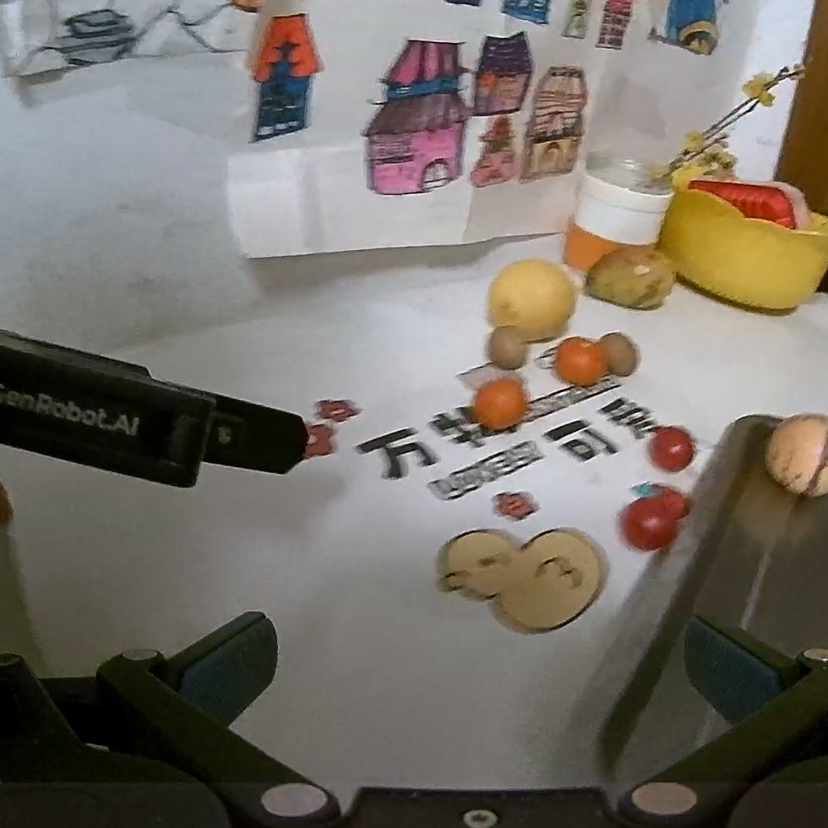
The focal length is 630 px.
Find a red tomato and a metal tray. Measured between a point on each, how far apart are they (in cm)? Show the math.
Red tomato: pixel (649, 522), depth: about 27.2 cm
Metal tray: pixel (761, 560), depth: about 27.8 cm
Gap across the image: about 6.2 cm
Depth gap = 27.8 - 27.2 = 0.6 cm
Total distance = sqrt(gap across the image^2 + depth gap^2) = sqrt(6.2^2 + 0.6^2) = 6.2 cm
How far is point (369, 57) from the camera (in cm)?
32.8
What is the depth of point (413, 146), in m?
0.387
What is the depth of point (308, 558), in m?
0.243
